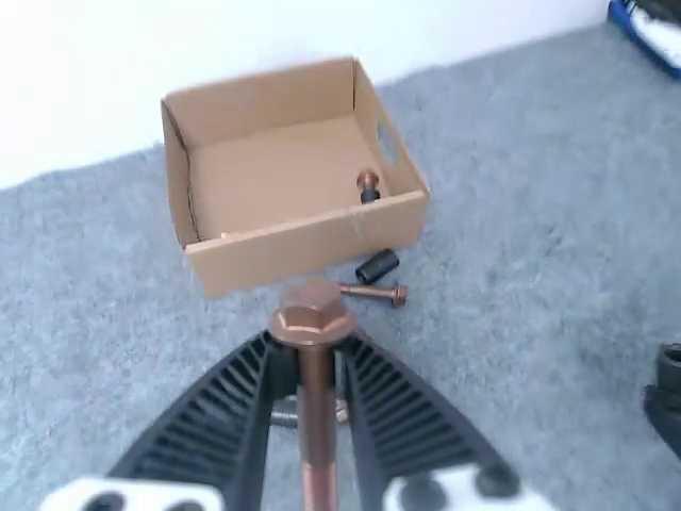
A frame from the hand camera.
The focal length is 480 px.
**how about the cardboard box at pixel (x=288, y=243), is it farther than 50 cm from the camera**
No

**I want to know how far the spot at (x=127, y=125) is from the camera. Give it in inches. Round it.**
Approx. 19 in

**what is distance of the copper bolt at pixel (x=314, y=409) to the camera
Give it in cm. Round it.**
Approx. 12 cm

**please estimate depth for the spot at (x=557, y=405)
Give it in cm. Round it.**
Approx. 35 cm

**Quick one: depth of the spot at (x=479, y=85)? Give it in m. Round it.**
Approx. 0.54 m

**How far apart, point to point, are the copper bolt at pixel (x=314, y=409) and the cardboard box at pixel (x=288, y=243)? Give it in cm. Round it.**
Approx. 25 cm

